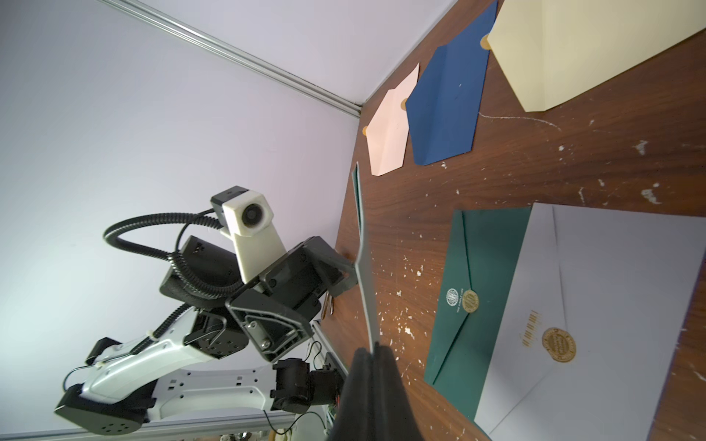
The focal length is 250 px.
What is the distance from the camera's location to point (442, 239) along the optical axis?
0.395 metres

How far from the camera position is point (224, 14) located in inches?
25.19

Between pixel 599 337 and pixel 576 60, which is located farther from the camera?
pixel 576 60

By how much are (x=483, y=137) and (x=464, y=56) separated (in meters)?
0.172

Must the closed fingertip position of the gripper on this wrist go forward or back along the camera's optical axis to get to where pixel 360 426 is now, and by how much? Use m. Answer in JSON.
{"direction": "back", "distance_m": 0.034}

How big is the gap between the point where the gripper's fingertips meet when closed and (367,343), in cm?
45.9

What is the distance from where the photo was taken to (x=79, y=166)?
63.3 centimetres

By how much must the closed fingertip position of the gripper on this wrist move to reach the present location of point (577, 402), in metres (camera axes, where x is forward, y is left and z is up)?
(0.100, -0.170, -0.086)

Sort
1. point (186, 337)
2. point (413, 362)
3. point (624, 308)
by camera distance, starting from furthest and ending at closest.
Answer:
point (413, 362), point (186, 337), point (624, 308)

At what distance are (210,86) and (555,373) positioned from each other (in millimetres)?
998

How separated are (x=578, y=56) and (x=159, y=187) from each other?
3.069 ft

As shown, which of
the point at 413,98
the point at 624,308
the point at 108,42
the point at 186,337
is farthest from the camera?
the point at 108,42

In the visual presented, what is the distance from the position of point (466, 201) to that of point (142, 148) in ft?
2.824

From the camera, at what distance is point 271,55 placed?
0.757m

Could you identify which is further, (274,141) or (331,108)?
(331,108)

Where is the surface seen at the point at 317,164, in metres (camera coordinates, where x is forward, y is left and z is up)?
(0.896, 0.165, 0.191)

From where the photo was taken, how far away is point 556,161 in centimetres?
26.2

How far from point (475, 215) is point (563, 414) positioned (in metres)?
0.214

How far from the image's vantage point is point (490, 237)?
1.033ft

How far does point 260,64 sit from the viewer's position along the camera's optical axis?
79.4 centimetres

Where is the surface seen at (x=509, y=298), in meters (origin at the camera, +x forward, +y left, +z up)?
(0.271, -0.161, -0.080)

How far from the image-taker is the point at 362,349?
0.296ft

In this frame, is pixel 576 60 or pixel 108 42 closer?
pixel 576 60

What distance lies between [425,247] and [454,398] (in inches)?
8.05

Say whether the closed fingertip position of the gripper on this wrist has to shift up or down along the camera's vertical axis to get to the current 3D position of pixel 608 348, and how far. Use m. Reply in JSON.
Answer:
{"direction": "down", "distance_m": 0.041}

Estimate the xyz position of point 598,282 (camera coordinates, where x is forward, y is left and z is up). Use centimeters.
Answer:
(20.4, -19.6, -4.8)

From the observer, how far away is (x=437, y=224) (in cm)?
41.3
